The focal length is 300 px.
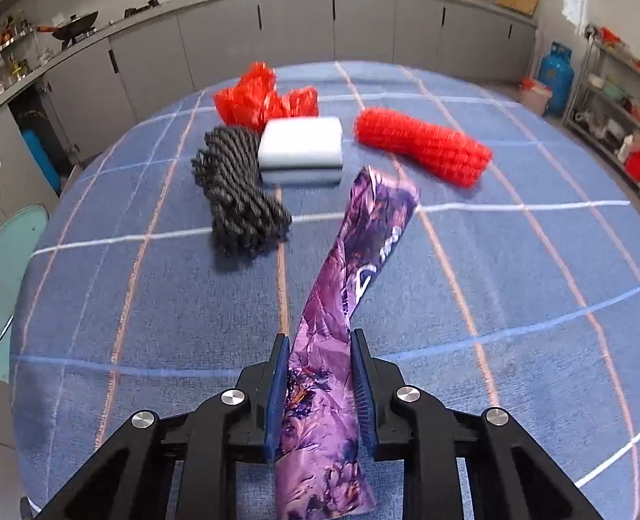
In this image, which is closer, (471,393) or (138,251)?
(471,393)

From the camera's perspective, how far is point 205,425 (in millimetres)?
63

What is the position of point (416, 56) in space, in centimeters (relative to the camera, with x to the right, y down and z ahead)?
(67.6, -142.0, 165.8)

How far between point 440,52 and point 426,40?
17.1cm

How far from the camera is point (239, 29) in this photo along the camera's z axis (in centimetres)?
120.4

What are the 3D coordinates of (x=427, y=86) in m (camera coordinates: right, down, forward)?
(0.136, -0.220, 0.315)

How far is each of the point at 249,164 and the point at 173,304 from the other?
95mm

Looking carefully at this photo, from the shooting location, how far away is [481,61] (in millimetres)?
1788

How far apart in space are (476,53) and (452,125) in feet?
7.832

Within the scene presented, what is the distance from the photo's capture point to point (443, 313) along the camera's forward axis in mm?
138

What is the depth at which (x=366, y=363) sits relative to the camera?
95 millimetres

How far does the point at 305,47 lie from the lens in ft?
4.660

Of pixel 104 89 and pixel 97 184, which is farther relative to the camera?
pixel 104 89

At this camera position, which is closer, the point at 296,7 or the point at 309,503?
the point at 309,503

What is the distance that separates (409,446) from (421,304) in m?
0.088

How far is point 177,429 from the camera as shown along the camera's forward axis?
0.067 metres

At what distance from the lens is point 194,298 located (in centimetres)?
14.5

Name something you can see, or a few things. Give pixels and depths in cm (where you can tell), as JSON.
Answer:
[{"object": "red plastic bag", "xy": [261, 98], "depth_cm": 21.8}, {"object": "white sponge", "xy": [300, 149], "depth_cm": 18.6}, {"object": "blue checked tablecloth", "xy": [513, 287], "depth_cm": 14.4}, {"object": "red foam net", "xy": [421, 144]}, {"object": "purple wrapper", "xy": [344, 316], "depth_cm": 12.4}]
